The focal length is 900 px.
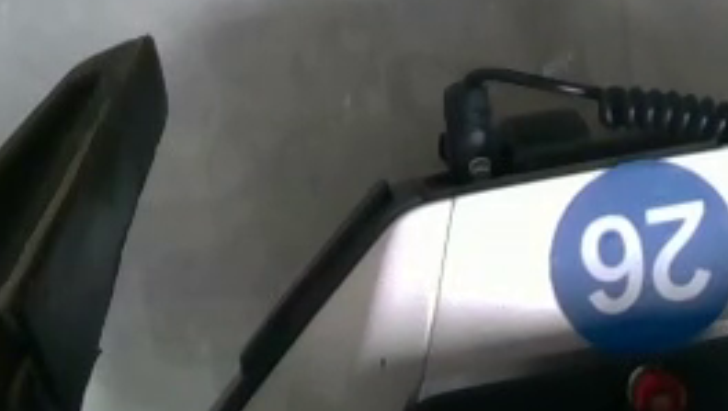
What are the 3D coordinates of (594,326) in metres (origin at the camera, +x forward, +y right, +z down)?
(0.443, 0.115, 0.060)

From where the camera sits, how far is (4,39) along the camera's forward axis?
0.627 metres

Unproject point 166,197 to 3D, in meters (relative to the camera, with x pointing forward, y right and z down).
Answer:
(0.658, -0.139, -0.007)

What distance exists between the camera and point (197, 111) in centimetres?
64.9

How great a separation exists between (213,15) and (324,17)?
7.8cm

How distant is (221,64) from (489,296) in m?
0.299

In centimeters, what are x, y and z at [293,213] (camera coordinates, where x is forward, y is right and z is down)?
(67.2, -5.0, 0.5)

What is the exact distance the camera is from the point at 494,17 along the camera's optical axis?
65.2 cm

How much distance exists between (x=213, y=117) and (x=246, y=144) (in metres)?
0.031

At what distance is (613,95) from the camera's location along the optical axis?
17.27 inches

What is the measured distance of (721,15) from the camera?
666mm

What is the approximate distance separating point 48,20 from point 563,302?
406 millimetres

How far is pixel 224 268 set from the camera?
678 mm

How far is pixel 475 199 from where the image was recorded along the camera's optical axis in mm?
428

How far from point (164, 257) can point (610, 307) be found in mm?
352

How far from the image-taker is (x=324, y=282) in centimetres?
44.8

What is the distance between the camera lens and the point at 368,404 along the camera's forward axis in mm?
448
